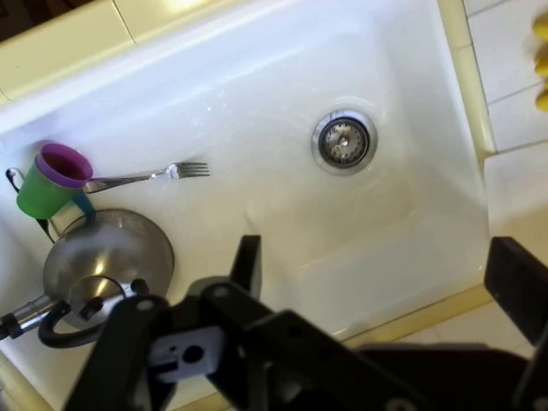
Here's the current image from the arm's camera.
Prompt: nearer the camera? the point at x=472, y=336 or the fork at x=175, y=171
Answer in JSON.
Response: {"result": "point at x=472, y=336"}

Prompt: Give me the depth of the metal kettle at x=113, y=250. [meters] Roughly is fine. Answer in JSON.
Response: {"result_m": 0.63}

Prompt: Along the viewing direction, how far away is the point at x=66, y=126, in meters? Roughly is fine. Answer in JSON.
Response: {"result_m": 0.64}

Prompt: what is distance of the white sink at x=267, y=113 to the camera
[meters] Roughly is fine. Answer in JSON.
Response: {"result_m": 0.67}

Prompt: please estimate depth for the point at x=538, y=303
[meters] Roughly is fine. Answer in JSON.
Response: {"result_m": 0.12}

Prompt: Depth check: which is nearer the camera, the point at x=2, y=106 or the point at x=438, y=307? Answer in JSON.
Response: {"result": "point at x=2, y=106"}

